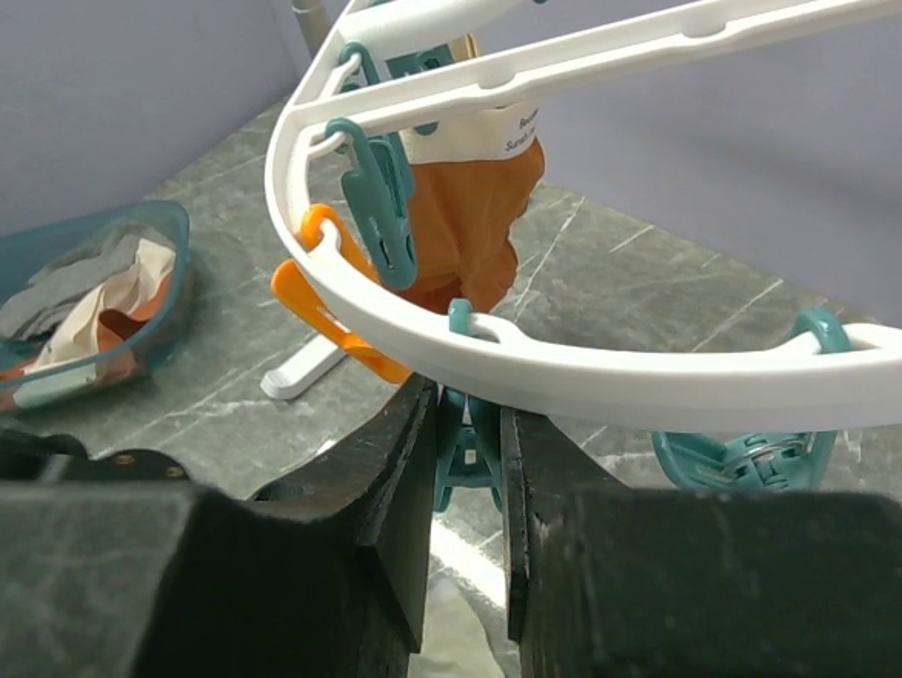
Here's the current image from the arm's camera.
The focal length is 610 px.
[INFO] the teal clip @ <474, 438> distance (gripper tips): 2 cm
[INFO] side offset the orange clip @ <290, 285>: Left by 5 cm
